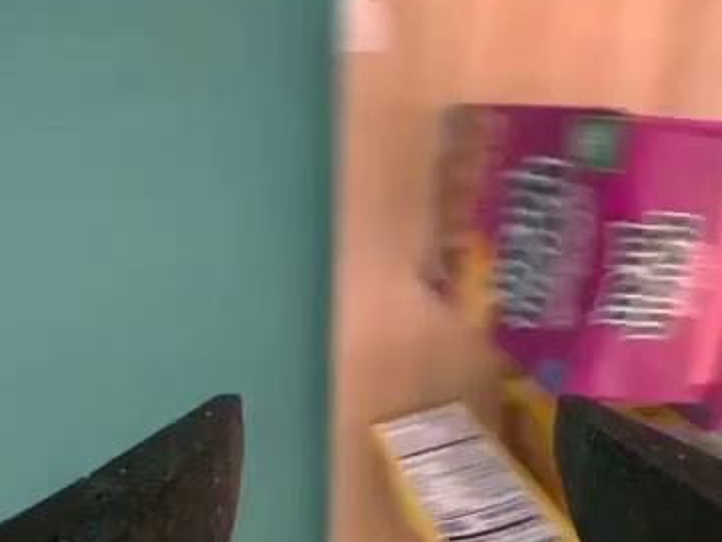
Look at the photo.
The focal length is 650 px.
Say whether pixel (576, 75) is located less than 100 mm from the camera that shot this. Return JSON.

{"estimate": false}

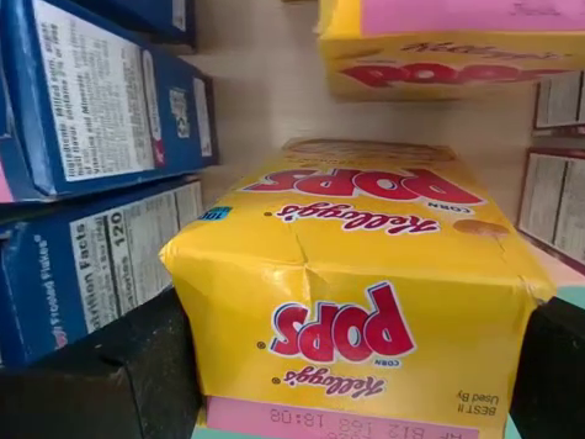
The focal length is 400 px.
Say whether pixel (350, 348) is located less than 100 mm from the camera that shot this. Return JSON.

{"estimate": true}

